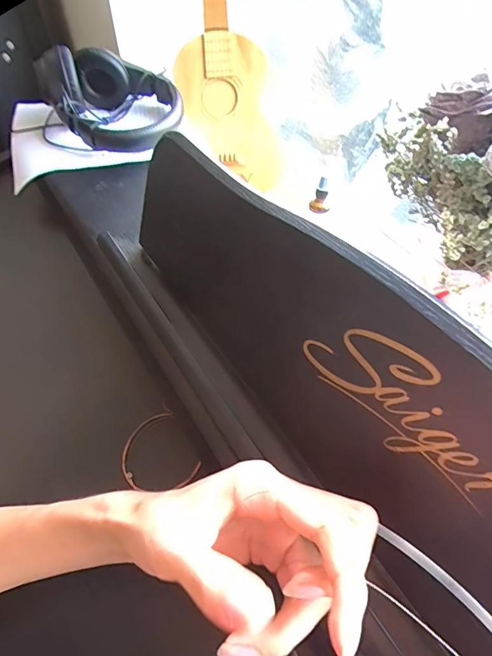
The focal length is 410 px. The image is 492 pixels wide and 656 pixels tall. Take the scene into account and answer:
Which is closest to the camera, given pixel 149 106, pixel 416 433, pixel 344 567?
pixel 344 567

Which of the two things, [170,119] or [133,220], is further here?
[170,119]

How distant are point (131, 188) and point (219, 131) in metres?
0.234

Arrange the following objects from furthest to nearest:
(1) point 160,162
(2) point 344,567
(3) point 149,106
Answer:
1. (3) point 149,106
2. (1) point 160,162
3. (2) point 344,567

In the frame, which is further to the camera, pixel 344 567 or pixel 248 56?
pixel 248 56

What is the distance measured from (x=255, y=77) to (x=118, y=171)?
28.8 cm

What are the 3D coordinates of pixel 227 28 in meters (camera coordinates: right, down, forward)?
(-0.027, -0.454, 0.624)

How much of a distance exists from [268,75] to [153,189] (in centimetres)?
42.8

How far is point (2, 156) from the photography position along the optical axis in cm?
65.5

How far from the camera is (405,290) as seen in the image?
203 mm

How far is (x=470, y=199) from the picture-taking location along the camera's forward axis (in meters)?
0.301

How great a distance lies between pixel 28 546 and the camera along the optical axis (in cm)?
25.4

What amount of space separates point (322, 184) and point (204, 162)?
1.222 feet

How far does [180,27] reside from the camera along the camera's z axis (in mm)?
928

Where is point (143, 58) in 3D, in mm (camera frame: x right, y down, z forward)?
(-206, -546, 831)

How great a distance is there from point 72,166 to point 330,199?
38.1cm

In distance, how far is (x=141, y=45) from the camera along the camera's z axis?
80.7 cm

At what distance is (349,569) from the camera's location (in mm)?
167

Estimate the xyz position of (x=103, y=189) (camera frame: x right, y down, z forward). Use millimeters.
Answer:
(-179, -174, 516)

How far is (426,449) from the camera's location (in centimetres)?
20.5

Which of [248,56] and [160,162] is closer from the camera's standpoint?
[160,162]

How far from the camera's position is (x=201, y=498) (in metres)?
0.203

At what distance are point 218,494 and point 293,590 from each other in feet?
0.170
